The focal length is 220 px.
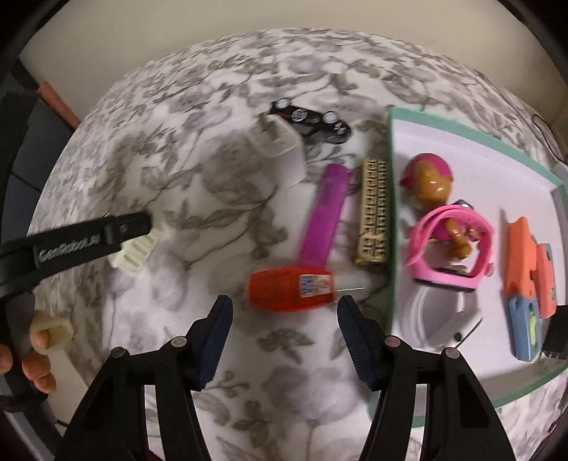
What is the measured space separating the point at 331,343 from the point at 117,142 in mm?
396

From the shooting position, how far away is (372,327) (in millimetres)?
84

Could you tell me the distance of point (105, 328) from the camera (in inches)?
6.23

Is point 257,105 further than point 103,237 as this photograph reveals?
Yes

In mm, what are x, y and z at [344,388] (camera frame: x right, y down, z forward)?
(41, 96, 117)

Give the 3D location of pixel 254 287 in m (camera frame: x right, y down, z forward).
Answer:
(-0.018, 0.026, 0.130)

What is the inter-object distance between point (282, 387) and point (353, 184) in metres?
0.157

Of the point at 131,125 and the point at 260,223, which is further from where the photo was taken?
the point at 131,125

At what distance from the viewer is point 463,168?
0.464 feet

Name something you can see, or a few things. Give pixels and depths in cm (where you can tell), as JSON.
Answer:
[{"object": "orange glue bottle", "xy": [289, 289], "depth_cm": 12.4}, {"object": "pink watch band", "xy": [443, 276]}, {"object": "black toy car", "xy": [312, 118], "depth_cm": 14.9}, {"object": "white band", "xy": [439, 319]}, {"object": "gold patterned bar", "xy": [375, 218], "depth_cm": 13.5}, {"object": "white charger plug", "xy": [280, 148], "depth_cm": 13.0}]

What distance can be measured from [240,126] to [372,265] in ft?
0.595

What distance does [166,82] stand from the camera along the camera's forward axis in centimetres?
28.6

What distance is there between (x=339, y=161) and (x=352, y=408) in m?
0.187

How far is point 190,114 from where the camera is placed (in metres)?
0.223

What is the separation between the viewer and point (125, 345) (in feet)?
0.491

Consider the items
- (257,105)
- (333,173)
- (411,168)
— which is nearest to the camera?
(411,168)

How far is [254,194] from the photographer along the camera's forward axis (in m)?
0.170

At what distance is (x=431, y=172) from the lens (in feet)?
0.349
